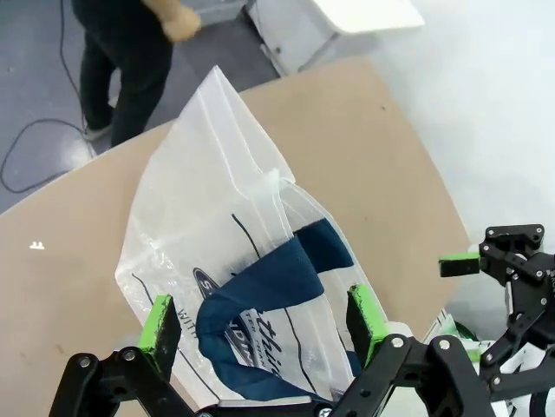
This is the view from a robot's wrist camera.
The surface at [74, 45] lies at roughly 48.6 in from the camera.
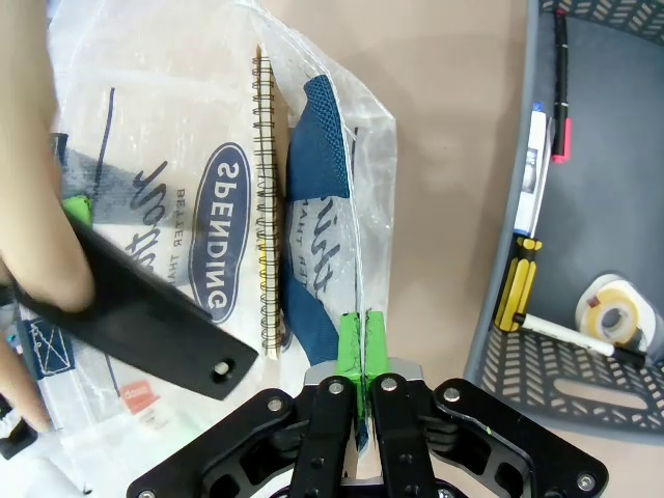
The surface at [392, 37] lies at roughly 12.6 in from the camera.
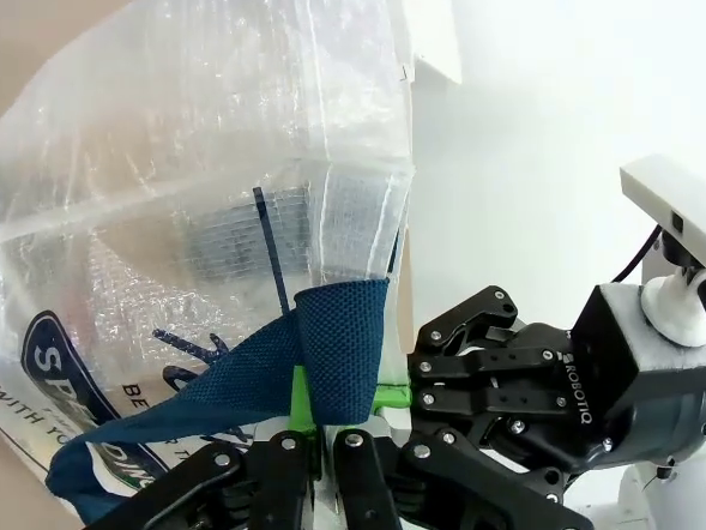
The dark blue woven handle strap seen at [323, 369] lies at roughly 4.4 in from the camera.
